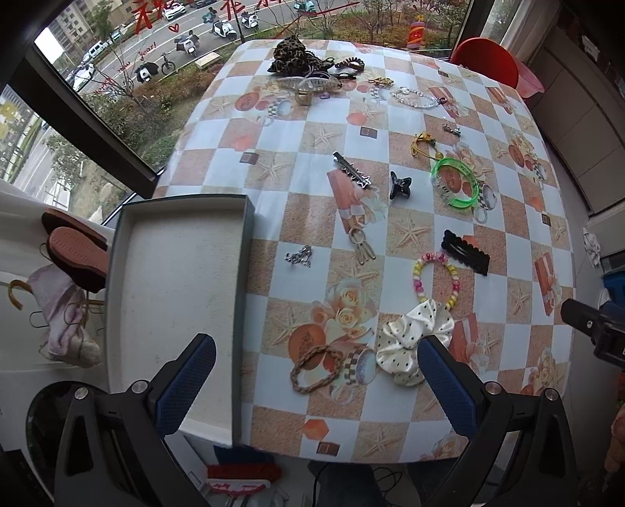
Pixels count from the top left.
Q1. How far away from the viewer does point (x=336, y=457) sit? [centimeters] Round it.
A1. About 23 cm from the camera.

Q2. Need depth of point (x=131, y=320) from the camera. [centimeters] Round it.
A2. Roughly 27 cm.

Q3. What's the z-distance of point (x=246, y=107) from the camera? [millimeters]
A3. I'd estimate 331 mm.

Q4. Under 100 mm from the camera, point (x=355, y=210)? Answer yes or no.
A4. no

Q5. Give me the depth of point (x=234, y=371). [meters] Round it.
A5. It's roughly 0.23 m from the lens.

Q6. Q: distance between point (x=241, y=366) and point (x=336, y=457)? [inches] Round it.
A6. It comes to 7 in.

